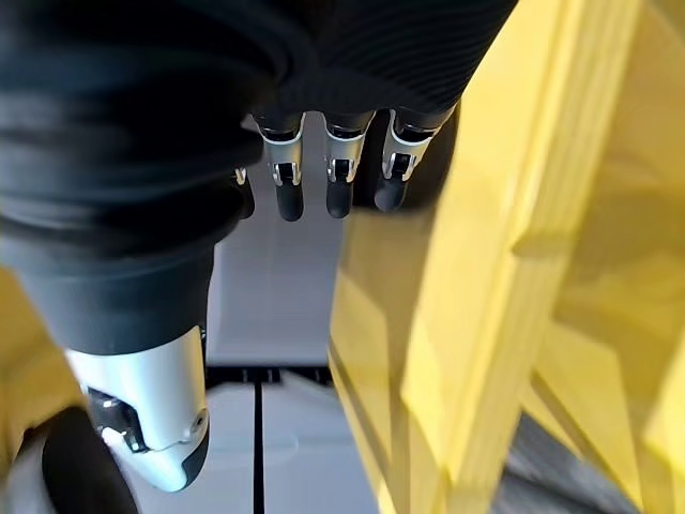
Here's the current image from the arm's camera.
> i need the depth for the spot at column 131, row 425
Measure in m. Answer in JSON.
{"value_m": 0.075}
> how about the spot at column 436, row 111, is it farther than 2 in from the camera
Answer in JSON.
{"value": true}
